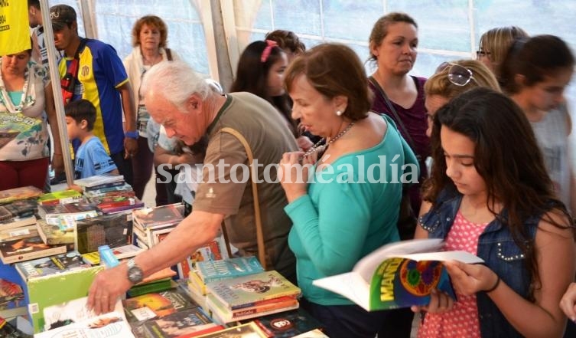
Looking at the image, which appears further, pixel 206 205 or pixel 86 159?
pixel 86 159

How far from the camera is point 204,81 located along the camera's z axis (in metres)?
2.20

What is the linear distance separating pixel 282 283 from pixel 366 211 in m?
0.40

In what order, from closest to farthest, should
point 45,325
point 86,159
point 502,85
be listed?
1. point 45,325
2. point 502,85
3. point 86,159

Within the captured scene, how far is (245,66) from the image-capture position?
11.3 ft

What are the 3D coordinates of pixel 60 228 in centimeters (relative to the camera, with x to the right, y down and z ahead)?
(-99, 26, 278)

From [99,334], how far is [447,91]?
138 cm

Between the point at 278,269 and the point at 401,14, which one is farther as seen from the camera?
the point at 401,14

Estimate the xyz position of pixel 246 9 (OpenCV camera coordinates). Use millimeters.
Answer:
(-439, -1691, 6797)

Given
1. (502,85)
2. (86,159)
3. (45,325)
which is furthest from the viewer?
(86,159)

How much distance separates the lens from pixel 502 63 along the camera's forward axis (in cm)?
268

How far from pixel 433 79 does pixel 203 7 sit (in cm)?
533

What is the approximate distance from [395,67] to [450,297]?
5.51ft

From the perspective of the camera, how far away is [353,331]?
6.88 feet

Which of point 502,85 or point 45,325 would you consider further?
point 502,85

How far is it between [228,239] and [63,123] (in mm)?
1607

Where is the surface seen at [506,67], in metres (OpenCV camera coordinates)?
(0.89, -0.41, 2.60)

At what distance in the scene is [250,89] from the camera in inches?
136

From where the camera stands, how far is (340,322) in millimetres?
2082

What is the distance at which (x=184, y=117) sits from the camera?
216cm

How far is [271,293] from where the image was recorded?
197 centimetres

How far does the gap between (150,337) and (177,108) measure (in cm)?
74

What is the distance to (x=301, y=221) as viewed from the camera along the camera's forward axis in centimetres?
189
